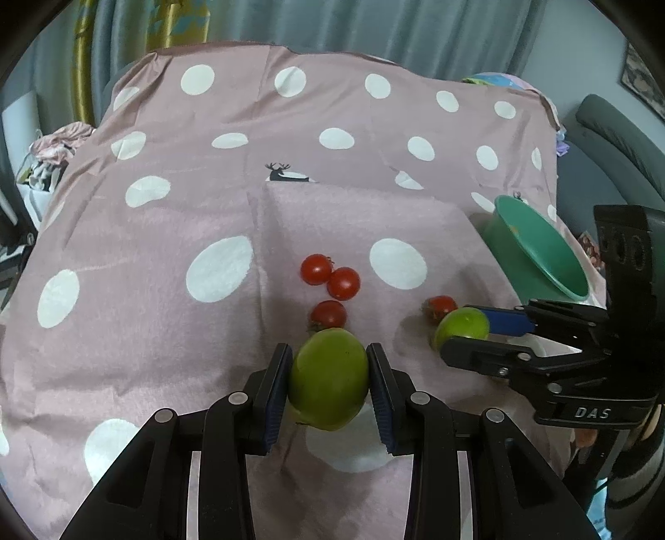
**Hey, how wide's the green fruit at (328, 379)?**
0.032 m

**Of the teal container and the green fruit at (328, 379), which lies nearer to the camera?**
the green fruit

